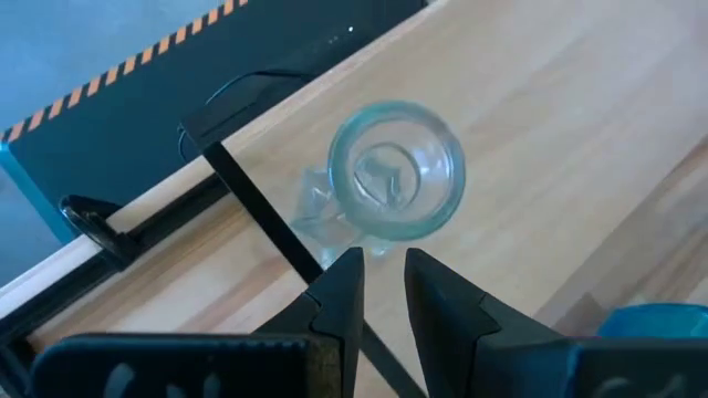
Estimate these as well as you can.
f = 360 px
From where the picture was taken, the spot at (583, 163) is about 24.7 cm away.
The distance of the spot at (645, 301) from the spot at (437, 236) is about 34.8 cm.
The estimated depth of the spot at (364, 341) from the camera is 17.5 cm.
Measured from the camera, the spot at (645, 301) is 40.6 cm away.
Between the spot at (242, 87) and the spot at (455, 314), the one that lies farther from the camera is the spot at (242, 87).
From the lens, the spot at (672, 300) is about 41.2 cm away.
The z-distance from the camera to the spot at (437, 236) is 22.3 cm.
